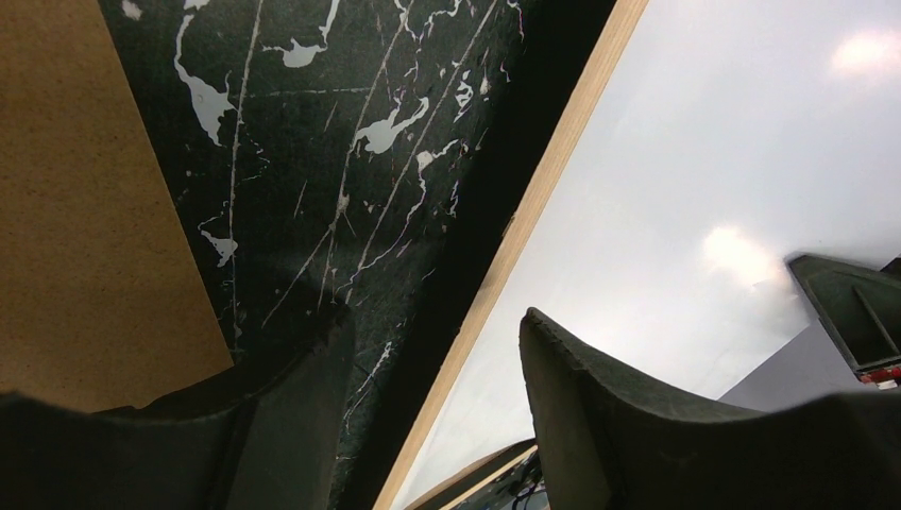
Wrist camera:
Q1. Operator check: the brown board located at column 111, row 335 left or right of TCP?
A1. Left

